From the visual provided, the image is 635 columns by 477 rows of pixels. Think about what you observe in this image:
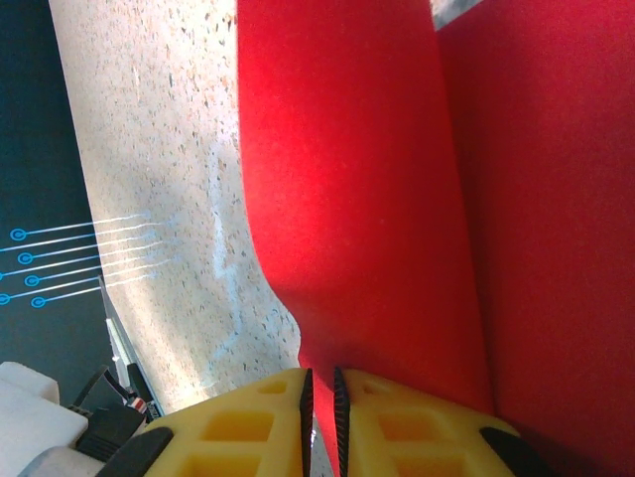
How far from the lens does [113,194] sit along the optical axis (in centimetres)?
34.2

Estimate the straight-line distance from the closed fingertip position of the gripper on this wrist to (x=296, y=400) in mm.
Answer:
23

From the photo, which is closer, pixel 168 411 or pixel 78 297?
pixel 168 411

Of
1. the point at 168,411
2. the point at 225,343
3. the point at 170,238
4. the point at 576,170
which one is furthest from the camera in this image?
the point at 168,411

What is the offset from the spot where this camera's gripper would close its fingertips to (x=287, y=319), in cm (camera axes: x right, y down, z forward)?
(-1.1, -1.0, 3.0)

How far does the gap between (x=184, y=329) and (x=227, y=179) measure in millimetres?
133

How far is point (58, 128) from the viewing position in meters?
0.503

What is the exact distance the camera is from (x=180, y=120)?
165 mm

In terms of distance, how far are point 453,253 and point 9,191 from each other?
24.32 inches

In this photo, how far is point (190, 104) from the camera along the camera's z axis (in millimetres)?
151

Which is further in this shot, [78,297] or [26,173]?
[78,297]

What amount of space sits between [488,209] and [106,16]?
266mm

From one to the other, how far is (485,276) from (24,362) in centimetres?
74.1

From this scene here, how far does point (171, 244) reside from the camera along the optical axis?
21.9 cm

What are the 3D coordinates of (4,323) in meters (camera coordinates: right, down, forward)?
(-0.458, 0.118, 0.560)

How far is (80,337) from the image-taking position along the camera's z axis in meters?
0.635

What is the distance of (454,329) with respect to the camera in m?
0.065

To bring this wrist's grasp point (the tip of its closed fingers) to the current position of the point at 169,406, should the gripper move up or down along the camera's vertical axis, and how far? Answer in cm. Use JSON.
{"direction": "down", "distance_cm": 11.1}

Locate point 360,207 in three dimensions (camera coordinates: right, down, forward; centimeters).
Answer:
(0.7, -0.6, 7.0)

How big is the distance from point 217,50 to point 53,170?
1.689ft

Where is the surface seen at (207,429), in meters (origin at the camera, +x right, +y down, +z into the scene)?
(-0.019, 0.031, 0.064)

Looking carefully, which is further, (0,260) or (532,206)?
(0,260)

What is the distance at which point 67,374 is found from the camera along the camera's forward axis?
641 millimetres

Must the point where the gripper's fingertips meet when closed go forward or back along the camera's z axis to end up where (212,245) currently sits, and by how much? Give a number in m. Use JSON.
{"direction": "forward", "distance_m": 0.071}

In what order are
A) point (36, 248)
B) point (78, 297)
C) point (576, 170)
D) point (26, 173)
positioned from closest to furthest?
point (576, 170) → point (26, 173) → point (36, 248) → point (78, 297)

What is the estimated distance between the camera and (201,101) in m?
0.143

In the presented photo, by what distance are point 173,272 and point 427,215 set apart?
0.197m
